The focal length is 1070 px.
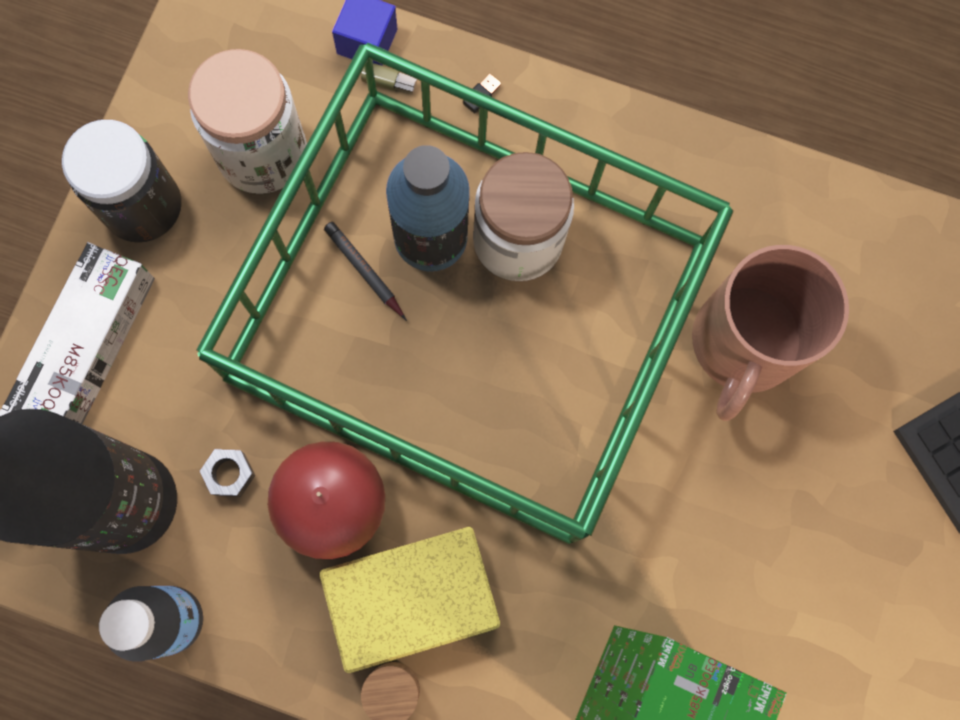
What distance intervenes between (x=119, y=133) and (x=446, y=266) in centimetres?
25.2

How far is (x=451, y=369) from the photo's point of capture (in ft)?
2.663

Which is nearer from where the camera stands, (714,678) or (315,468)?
(714,678)

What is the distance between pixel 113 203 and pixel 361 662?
1.183 ft

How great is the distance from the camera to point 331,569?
0.746 m

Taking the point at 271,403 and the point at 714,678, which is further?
the point at 271,403

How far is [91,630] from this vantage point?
76.6 centimetres

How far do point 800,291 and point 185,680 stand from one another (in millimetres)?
1168

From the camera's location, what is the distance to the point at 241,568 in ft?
2.550

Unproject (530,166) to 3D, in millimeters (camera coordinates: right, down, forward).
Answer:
(35, -134, 744)

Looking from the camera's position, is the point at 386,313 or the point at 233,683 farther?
the point at 386,313

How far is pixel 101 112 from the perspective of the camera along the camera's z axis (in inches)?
69.68

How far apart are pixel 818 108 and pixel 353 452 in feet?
4.390

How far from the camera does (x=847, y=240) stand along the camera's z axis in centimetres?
84.1

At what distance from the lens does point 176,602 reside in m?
0.709

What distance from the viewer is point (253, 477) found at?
2.587 ft

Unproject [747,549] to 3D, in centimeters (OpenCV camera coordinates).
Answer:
(19.6, 13.9, 78.9)
